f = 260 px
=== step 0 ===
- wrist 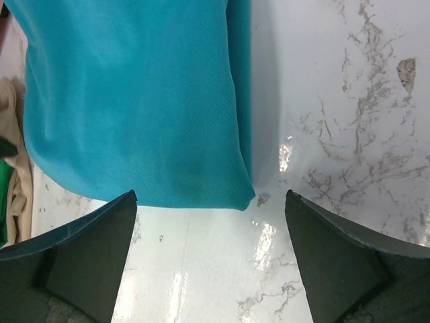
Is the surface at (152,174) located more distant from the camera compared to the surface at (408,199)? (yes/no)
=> yes
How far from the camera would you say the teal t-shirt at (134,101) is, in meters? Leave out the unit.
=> 0.185
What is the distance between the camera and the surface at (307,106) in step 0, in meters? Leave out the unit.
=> 0.149
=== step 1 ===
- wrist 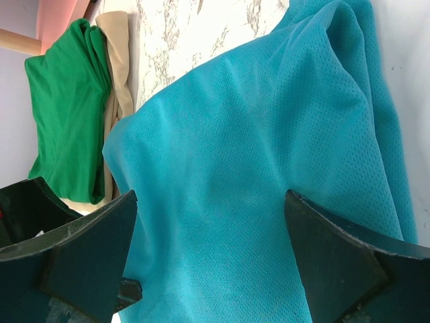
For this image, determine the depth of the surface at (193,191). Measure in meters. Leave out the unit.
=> 0.181
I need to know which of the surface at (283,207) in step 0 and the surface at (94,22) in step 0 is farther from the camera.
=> surface at (94,22) in step 0
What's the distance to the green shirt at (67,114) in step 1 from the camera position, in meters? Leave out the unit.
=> 0.332
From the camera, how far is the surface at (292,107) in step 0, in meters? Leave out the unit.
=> 0.154
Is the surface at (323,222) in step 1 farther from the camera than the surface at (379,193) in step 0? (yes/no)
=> no
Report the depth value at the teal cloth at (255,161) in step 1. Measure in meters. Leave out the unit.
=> 0.151
